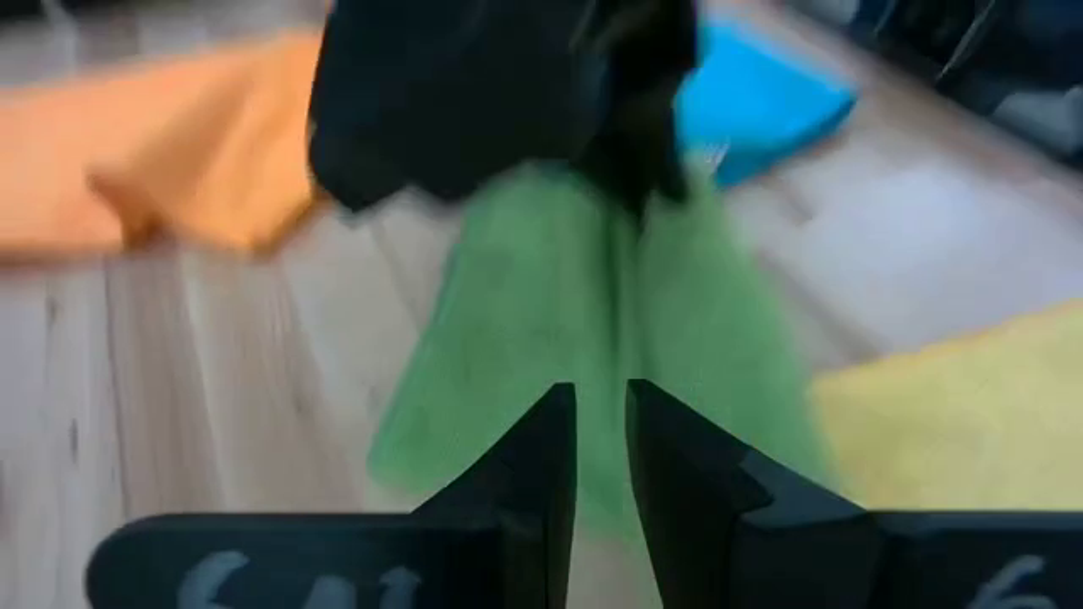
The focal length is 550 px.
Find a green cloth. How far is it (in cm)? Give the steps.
Location: (593, 303)
Edges: (423, 336), (797, 367)
Size in pixels = √((797 − 423)² + (367 − 336)²) = 375 px
Real size ≈ 14.3 cm
Depth = focal length × real size ÷ size in pixels = 550 × 14.3 ÷ 375 = 21.0 cm
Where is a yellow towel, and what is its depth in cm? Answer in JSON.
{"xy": [953, 420], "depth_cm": 18.0}
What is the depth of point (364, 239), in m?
0.257
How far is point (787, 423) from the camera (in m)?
0.180
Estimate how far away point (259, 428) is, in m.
0.206
